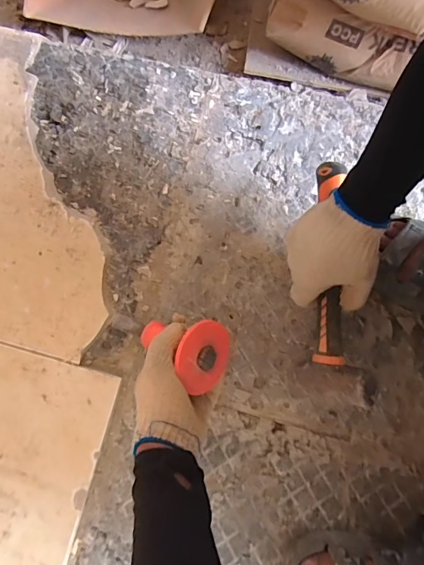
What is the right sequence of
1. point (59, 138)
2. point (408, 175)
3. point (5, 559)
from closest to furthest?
1. point (408, 175)
2. point (5, 559)
3. point (59, 138)

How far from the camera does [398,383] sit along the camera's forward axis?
56.8 centimetres

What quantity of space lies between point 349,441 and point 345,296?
190 millimetres

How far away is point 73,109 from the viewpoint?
63.9 cm

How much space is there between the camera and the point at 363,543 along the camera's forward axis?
50.4 cm

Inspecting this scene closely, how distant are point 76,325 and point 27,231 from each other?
0.520ft

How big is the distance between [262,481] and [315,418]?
10.0 centimetres

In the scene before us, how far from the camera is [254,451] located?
545 millimetres

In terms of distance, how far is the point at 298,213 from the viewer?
1.979ft

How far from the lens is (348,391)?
47.0 centimetres

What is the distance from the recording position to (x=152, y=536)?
330 mm

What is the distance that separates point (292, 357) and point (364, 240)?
7.61 inches

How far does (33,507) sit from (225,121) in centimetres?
58.6

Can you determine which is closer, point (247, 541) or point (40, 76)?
point (247, 541)

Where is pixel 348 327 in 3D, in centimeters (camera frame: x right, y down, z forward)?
(18.4, 5.7, 58.0)

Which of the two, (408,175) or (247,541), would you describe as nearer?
(408,175)

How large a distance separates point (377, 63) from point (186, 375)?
0.596 meters

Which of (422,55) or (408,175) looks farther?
(408,175)

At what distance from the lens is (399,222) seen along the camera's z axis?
566 mm

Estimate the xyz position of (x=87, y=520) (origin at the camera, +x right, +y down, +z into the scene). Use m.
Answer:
(-0.150, 0.280, 0.528)

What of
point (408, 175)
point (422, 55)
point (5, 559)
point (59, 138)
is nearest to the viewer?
point (422, 55)

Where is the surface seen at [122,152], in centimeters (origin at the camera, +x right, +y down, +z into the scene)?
(-14.2, -20.7, 62.3)

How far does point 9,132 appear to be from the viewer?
618mm
